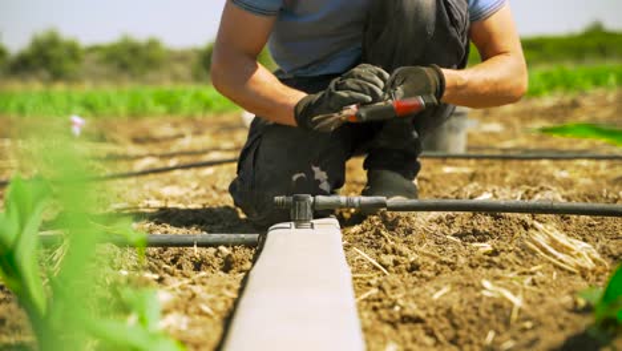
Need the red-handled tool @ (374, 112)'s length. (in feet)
0.7
